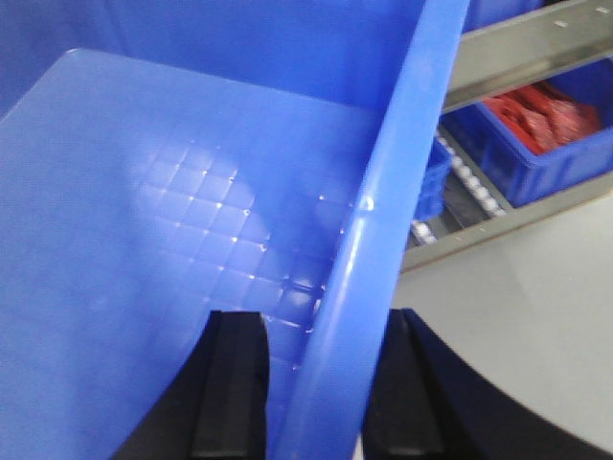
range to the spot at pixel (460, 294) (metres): 1.140
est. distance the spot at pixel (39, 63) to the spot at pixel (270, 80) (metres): 0.186
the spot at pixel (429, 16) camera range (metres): 0.184
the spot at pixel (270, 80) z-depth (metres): 0.359
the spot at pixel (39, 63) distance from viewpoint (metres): 0.377
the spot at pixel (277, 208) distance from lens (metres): 0.318
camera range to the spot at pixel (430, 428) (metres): 0.080
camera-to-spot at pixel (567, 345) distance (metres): 1.012
